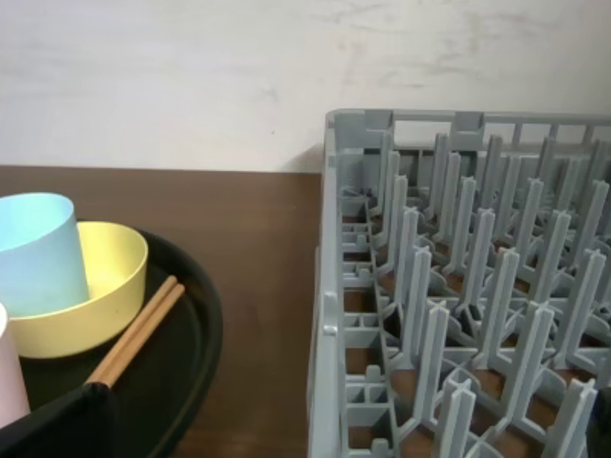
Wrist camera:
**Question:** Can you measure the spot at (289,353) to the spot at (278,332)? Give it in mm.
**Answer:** approx. 23 millimetres

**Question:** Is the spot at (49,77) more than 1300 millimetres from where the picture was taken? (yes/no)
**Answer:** no

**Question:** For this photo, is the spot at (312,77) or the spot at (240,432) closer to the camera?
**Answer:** the spot at (240,432)

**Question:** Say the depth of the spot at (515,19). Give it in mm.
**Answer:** approx. 560 millimetres

